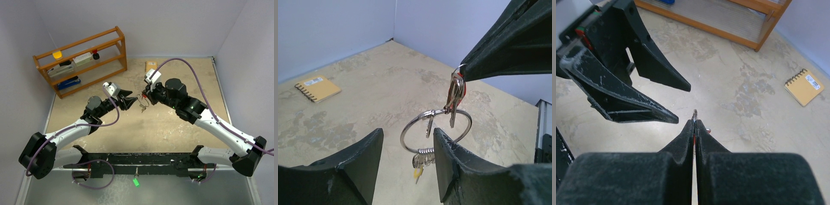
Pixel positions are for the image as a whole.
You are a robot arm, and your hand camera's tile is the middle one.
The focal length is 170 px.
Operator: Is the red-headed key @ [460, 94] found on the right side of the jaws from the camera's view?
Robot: Yes.
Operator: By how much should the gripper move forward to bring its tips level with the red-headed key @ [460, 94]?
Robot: 1.5cm.
